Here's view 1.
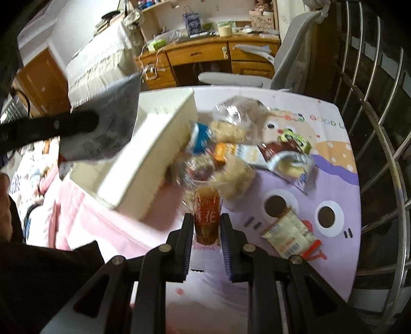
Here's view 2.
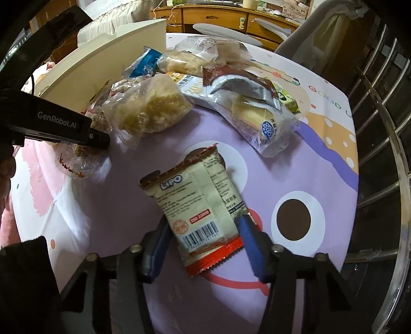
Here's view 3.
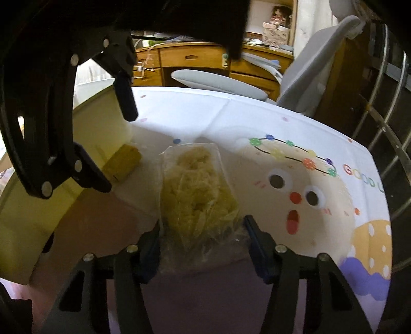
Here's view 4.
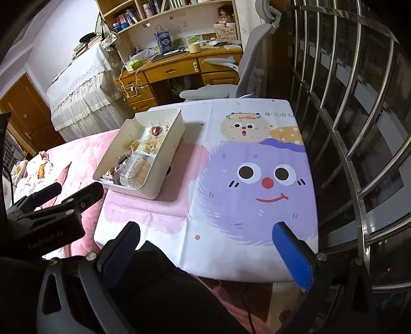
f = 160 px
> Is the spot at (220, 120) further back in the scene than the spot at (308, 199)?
Yes
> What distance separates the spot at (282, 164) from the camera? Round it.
Approximately 41 centimeters
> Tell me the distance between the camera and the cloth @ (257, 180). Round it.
Approximately 40 centimeters
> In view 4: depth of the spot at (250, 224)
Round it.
Approximately 35 centimeters
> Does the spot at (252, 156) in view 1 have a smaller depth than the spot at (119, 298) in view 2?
No
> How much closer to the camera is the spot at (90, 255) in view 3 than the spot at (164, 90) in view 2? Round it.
8 centimeters
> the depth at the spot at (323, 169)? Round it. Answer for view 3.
Approximately 16 centimeters
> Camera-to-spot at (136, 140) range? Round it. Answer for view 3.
Approximately 20 centimeters
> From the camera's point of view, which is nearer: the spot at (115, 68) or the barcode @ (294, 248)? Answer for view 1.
The barcode @ (294, 248)
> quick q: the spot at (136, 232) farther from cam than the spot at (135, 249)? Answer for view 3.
Yes
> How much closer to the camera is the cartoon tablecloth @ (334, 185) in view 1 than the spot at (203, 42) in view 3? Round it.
43 centimeters
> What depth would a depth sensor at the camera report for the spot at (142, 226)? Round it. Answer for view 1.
Approximately 27 centimeters
